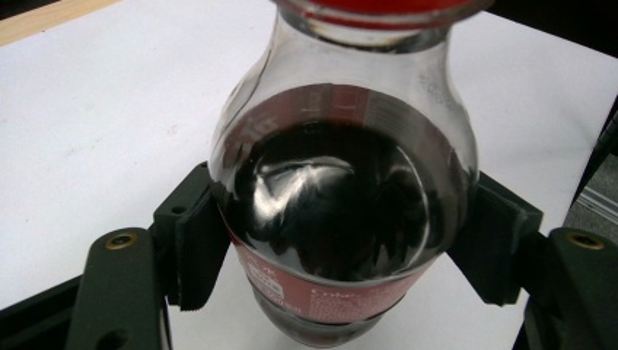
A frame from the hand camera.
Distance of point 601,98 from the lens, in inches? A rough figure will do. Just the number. 12
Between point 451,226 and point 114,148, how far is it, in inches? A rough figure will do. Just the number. 10
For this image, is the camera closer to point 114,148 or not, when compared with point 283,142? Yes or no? No.
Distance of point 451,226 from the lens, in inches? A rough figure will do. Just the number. 3
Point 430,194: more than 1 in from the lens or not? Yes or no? Yes.
